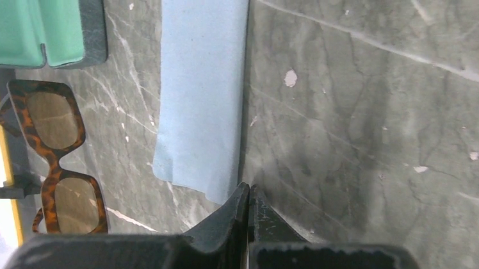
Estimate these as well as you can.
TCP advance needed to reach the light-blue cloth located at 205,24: 7.1 cm
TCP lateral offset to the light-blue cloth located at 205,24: 2.6 cm to the left
